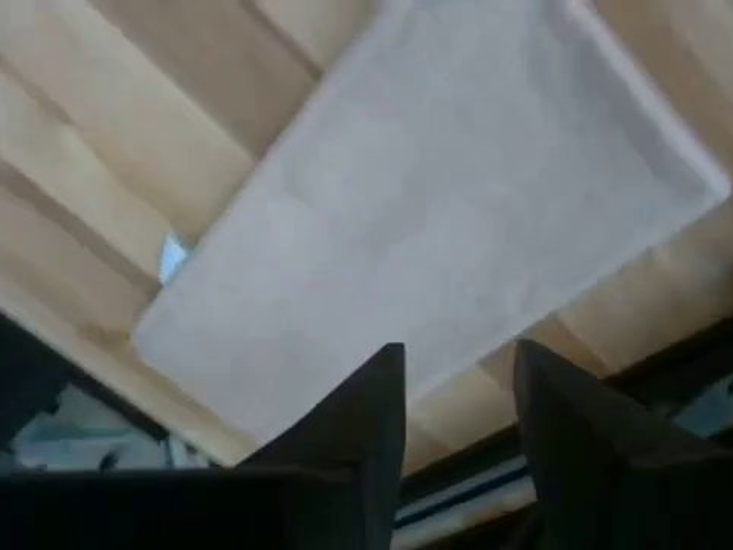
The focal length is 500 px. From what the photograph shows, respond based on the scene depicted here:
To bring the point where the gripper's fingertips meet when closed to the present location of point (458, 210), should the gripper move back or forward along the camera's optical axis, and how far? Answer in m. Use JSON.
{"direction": "forward", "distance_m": 0.067}

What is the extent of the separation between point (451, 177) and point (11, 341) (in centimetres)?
26.9

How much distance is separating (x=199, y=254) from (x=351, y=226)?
0.069 meters

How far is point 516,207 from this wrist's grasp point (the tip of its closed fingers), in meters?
0.081

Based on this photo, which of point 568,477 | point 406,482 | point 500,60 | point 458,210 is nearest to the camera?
point 568,477

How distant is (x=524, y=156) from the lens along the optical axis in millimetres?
158

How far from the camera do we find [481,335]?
20.4cm

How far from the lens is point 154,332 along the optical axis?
0.241m

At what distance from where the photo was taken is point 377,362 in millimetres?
92

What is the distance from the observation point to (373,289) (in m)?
0.203

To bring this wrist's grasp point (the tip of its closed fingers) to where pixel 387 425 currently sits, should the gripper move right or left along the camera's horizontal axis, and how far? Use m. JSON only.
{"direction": "left", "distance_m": 0.018}

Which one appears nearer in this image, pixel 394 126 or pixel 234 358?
pixel 394 126

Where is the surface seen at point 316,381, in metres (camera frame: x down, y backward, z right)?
(0.051, -0.239, -0.023)

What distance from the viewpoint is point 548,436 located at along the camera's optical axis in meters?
0.078

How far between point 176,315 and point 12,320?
115mm

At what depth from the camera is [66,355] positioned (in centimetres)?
28.8

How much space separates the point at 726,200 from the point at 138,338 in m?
0.253

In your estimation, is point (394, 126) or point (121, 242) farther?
point (121, 242)

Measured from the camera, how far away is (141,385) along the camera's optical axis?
285 mm

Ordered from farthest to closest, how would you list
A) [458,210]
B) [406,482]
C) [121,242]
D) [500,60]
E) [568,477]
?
[406,482] > [121,242] > [458,210] > [500,60] > [568,477]

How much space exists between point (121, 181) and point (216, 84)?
6.5 cm

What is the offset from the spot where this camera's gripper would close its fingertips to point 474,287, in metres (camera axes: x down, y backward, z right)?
(-0.014, -0.084, 0.022)

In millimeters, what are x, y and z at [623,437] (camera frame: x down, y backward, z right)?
(21, -60, 33)

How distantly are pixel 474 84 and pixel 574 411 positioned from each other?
11.3cm

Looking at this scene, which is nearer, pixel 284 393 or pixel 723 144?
pixel 723 144

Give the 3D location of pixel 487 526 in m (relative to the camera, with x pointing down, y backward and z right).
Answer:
(0.136, -0.261, 0.066)

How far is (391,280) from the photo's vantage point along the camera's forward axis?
7.82 inches
